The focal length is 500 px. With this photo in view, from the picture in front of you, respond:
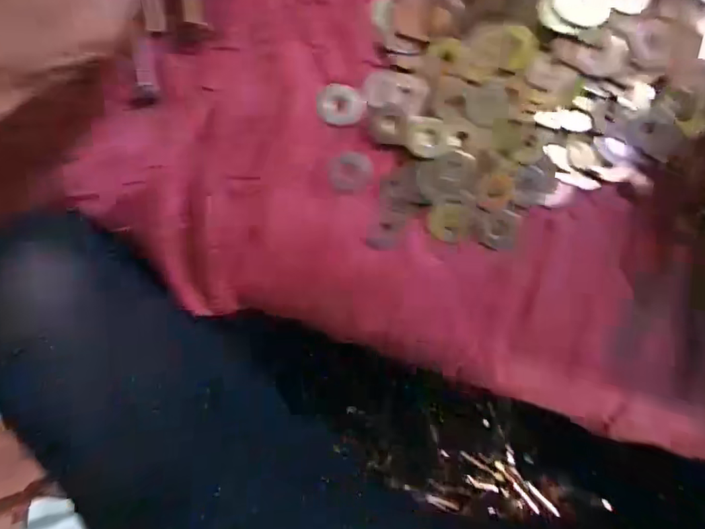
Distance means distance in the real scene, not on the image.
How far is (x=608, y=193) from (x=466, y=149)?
0.299ft

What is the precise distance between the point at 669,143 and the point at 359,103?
7.48 inches

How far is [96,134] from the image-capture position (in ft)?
1.00

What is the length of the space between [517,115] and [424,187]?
67 millimetres

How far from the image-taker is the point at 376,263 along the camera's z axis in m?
0.31

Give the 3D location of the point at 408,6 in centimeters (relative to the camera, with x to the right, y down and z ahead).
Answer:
(3.3, -15.4, 30.1)

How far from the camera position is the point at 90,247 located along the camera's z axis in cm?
34.9

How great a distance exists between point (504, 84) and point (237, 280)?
7.88 inches

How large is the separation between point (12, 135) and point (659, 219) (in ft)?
1.25

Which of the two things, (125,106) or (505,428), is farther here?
(505,428)

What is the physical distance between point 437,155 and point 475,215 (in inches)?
1.73

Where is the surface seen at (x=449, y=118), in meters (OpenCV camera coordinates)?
(0.058, -0.087, 0.299)

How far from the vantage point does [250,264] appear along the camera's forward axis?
319mm

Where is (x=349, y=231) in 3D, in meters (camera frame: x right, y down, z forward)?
(-0.002, -0.020, 0.313)

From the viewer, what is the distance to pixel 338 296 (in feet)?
1.04

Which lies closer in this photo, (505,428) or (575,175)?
(575,175)

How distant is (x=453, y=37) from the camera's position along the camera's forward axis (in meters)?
0.30

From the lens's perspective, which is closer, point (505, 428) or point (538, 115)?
point (538, 115)

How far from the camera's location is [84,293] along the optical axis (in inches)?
13.79

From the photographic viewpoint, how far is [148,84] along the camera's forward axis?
1.021ft

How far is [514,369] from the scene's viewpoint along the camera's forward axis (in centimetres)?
32.0
